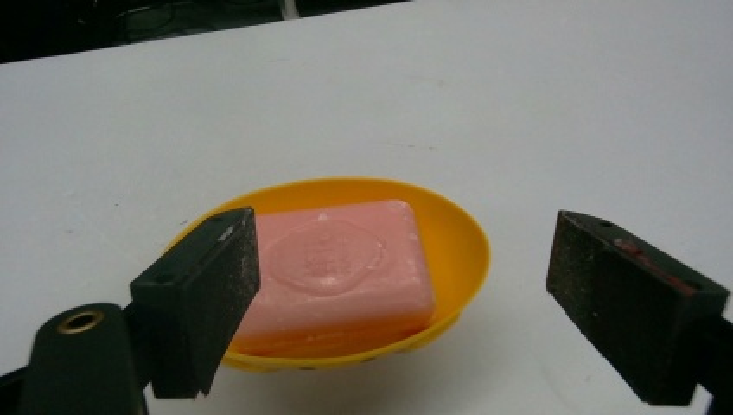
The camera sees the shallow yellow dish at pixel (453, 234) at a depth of 16 cm.
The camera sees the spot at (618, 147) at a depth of 26 cm.
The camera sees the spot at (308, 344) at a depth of 14 cm.
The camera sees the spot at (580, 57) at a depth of 32 cm.
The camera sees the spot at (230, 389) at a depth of 17 cm.
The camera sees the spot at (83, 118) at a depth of 26 cm.
